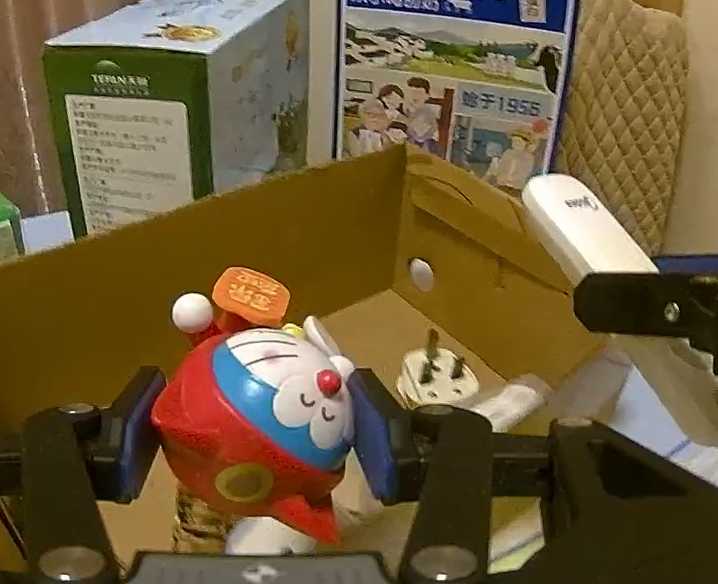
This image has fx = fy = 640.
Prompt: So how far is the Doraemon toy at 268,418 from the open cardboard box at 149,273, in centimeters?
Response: The distance is about 25.2 centimeters.

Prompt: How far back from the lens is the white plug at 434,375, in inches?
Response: Roughly 16.2 inches from the viewpoint.

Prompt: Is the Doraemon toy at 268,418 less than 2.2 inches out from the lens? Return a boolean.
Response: false

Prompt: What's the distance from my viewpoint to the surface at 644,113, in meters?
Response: Somewhere near 0.810 meters.

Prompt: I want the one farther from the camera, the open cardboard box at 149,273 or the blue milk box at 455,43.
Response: It would be the blue milk box.

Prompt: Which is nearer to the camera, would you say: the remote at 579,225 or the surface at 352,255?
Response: The remote at 579,225, by the look of it.

